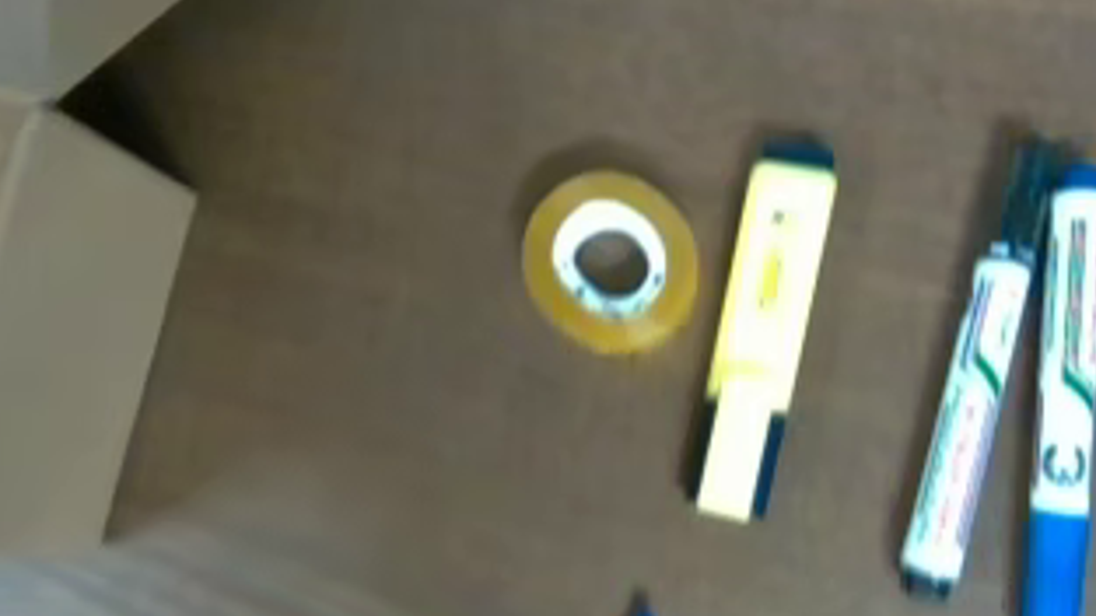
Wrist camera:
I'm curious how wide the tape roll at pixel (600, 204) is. 54 mm.
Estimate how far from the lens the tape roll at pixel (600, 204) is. 363 mm.
